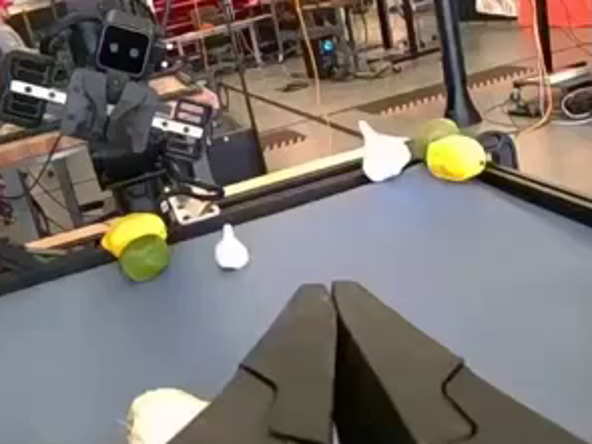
Q1. Depth of pixel [368, 175] from the viewer?
A) 453 millimetres
B) 780 millimetres
A1. B)

Q2. I need the actual distance from pixel [89, 27] to pixel [374, 161], not the on-screen one.
A) 354 millimetres
B) 607 millimetres
A2. A)

Q3. I'd like the distance from the camera to pixel [564, 143].
A) 2335 millimetres
B) 8733 millimetres
C) 3625 millimetres
D) 5626 millimetres
A3. C)

Q4. Need the farther of pixel [249, 410] and pixel [374, 161] from the camera.
A) pixel [249, 410]
B) pixel [374, 161]
A4. B)

Q5. Looking at this photo, is pixel [89, 27] or pixel [540, 1] farther from where the picture was taken?
A) pixel [540, 1]
B) pixel [89, 27]
A5. A)

